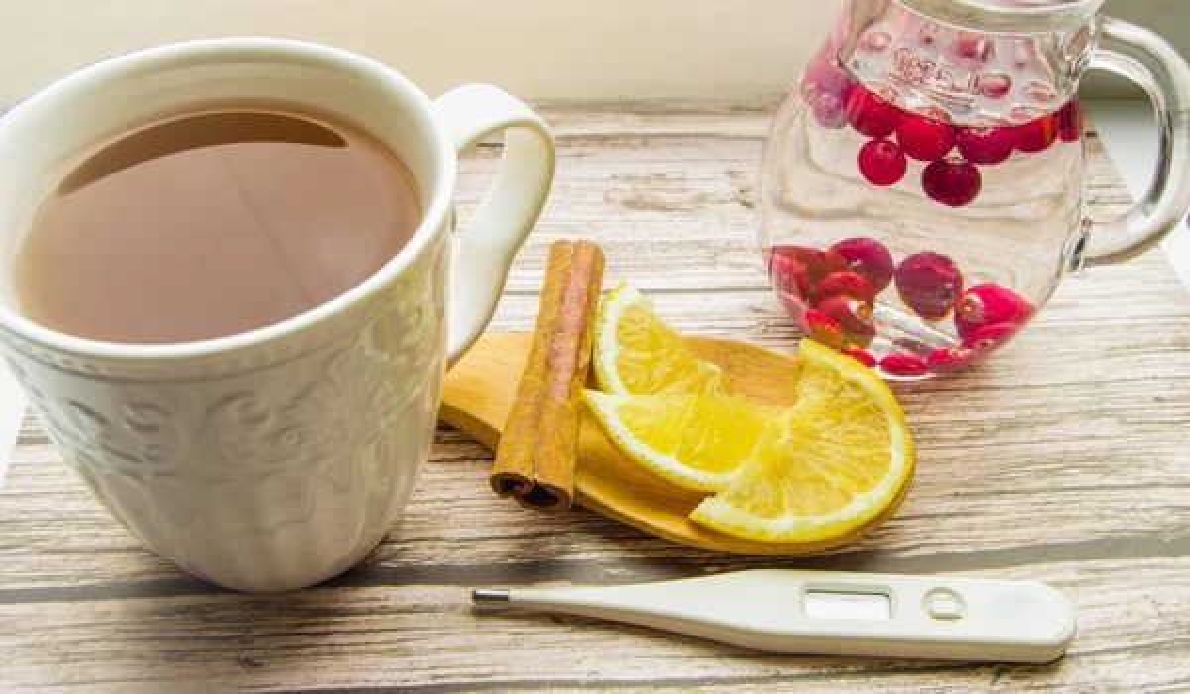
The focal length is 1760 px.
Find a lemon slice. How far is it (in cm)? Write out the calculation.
Location: (820, 461)
Edge pixels: (744, 538), (887, 387)
Apparent span = sqrt((887 - 744)**2 + (538 - 387)**2) = 208 px
Actual span ~ 4.4 cm
Depth = focal length * actual span / apparent span = 1760 * 4.4 / 208 = 37.2 cm
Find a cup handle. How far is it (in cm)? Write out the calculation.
Location: (494, 205)
Edge pixels: (453, 365), (506, 92)
Apparent span = sqrt((506 - 453)**2 + (365 - 92)**2) = 278 px
Actual span ~ 5.8 cm
Depth = focal length * actual span / apparent span = 1760 * 5.8 / 278 = 36.7 cm
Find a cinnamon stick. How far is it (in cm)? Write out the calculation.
Location: (552, 385)
Edge pixels: (528, 506), (580, 242)
Apparent span = sqrt((580 - 528)**2 + (506 - 242)**2) = 269 px
Actual span ~ 5.9 cm
Depth = focal length * actual span / apparent span = 1760 * 5.9 / 269 = 38.6 cm
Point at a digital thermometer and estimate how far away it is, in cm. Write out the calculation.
Location: (835, 611)
Edge pixels: (473, 593), (1073, 623)
Apparent span = sqrt((1073 - 473)**2 + (623 - 593)**2) = 601 px
Actual span ~ 12.1 cm
Depth = focal length * actual span / apparent span = 1760 * 12.1 / 601 = 35.4 cm
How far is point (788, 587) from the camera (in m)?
0.359
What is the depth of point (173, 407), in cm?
30.1
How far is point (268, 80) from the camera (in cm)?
35.2
